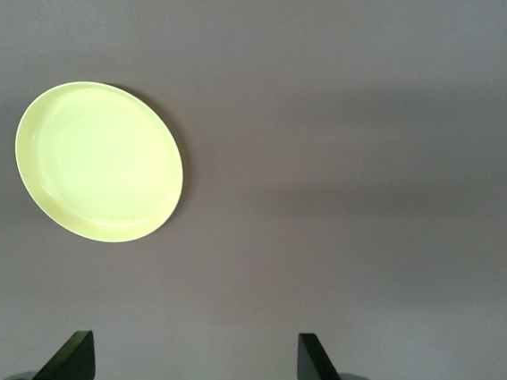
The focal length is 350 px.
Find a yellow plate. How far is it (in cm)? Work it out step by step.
Location: (98, 160)
Edge pixels: (36, 99), (161, 223)
Size in the image = √((161 - 36)² + (223 - 99)²) = 176 px
Actual size ≈ 18.5 cm
Distance from the camera = focal length × actual size / size in the image = 350 × 18.5 / 176 = 36.8 cm
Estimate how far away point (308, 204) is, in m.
0.405
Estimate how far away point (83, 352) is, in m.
0.137
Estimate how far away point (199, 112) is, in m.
0.363
